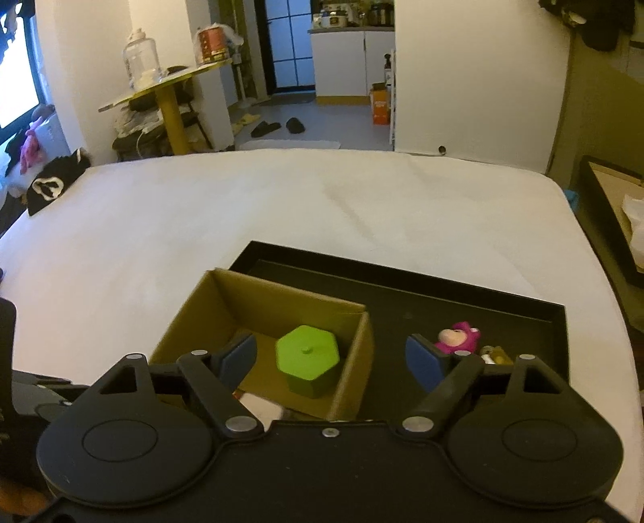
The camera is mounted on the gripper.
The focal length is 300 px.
### Which of the spot at (380, 221) and the spot at (201, 404) is the camera farther from?
the spot at (380, 221)

### How long would a straight line from the spot at (334, 156) to the spot at (283, 332) be?
46.2 centimeters

### Is the spot at (381, 201) or the spot at (283, 332) the nearer one?
the spot at (283, 332)

